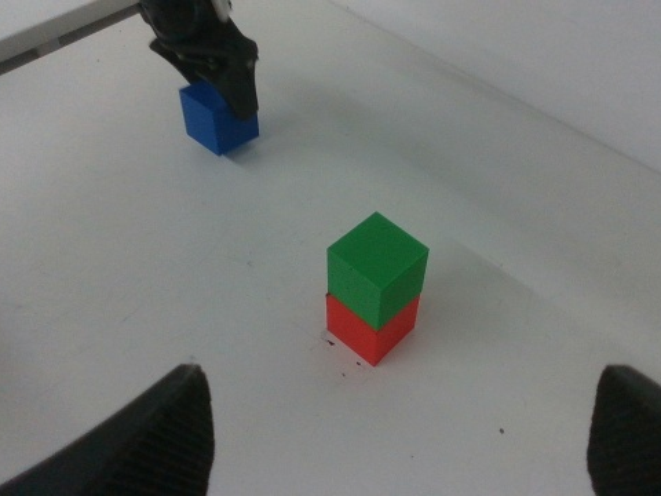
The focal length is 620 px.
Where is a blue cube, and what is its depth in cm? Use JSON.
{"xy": [212, 124], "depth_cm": 59.0}
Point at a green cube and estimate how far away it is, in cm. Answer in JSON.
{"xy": [378, 259], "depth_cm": 41.1}
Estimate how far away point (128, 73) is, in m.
0.70
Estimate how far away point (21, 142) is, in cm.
62.1
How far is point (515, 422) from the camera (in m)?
0.47
